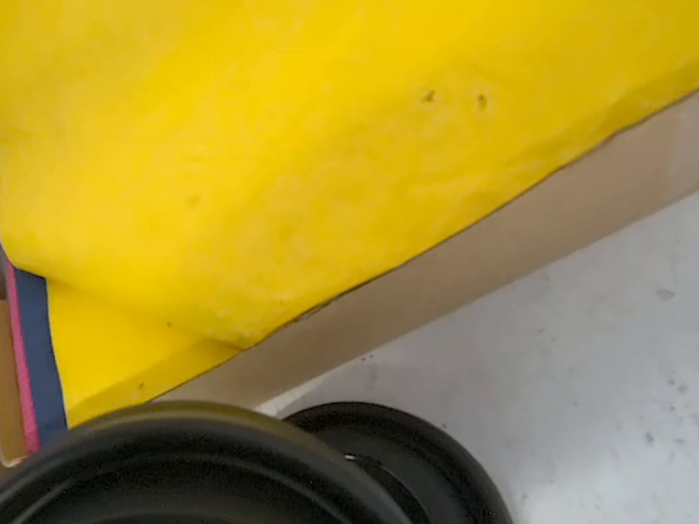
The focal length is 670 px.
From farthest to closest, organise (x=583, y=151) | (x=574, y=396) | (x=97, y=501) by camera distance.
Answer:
(x=574, y=396)
(x=583, y=151)
(x=97, y=501)

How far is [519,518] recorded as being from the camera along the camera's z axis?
0.18 m

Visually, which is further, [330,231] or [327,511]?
[330,231]

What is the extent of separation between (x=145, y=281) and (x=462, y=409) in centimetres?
9.6

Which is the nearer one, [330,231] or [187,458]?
[187,458]

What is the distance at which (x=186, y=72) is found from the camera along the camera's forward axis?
21.4 cm

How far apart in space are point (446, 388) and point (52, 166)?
145mm

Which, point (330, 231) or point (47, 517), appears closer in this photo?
point (47, 517)

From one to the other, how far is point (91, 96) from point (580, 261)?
158 millimetres

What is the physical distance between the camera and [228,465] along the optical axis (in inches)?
3.62

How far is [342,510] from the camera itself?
0.310ft

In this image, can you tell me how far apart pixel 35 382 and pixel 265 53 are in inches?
4.68

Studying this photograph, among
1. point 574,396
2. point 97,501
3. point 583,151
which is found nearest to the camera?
point 97,501

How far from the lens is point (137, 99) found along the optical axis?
0.22 meters

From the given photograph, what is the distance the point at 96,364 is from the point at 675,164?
0.15m

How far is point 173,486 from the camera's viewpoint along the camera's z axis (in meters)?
0.09

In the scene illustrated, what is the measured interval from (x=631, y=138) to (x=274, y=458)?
10.1 centimetres

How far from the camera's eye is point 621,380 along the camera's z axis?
0.19 m

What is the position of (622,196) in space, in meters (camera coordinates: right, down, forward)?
(0.059, -0.012, 0.180)

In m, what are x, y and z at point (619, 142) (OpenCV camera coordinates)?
(0.050, -0.020, 0.155)

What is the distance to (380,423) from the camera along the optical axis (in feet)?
0.62

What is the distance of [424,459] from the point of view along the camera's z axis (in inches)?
7.18

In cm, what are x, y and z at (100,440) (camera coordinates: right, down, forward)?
(-3.5, 2.3, 8.8)
